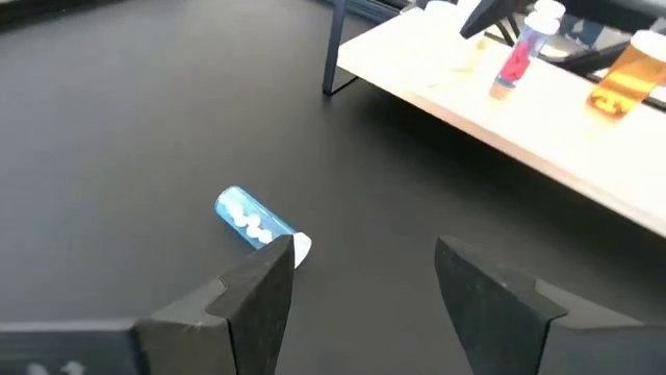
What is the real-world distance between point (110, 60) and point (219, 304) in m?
0.342

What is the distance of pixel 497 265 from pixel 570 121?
299mm

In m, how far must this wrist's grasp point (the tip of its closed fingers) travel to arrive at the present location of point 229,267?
0.121

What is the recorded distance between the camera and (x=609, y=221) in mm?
297

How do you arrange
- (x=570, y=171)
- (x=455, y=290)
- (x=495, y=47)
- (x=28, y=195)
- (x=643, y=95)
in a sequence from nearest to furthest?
(x=455, y=290), (x=28, y=195), (x=570, y=171), (x=643, y=95), (x=495, y=47)

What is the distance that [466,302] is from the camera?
0.085 meters

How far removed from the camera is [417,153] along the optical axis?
0.307m

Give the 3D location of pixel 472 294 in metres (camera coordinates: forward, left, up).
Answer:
(0.082, -0.034, -0.025)

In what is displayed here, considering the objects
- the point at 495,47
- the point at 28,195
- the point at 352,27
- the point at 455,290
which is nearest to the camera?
the point at 455,290

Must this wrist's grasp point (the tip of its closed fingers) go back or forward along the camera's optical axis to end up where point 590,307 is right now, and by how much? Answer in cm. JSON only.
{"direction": "back", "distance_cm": 4.8}

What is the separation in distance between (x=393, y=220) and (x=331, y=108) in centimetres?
13.5

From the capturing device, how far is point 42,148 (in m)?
0.232

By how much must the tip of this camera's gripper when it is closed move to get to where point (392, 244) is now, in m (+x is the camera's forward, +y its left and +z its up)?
(0.126, -0.030, -0.018)

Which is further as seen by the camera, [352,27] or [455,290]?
[352,27]

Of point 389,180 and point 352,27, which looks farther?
point 352,27

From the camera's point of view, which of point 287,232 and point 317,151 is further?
point 317,151

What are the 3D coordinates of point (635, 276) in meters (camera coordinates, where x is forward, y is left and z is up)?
(0.260, -0.233, -0.067)

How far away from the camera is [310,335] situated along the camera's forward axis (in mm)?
185

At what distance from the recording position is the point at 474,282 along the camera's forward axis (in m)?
0.081

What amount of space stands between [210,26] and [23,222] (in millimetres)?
285

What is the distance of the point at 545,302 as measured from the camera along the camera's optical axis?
63 mm

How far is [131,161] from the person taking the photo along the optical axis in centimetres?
23.9

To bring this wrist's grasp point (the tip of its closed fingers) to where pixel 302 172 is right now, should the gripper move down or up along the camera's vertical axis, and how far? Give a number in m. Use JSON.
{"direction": "up", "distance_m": 0.033}

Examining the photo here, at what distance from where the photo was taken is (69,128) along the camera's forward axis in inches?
9.75

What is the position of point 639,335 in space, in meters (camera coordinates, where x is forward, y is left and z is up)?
(0.042, -0.038, -0.018)

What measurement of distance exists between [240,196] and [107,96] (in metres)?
0.168

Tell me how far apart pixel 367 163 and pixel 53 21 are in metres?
0.346
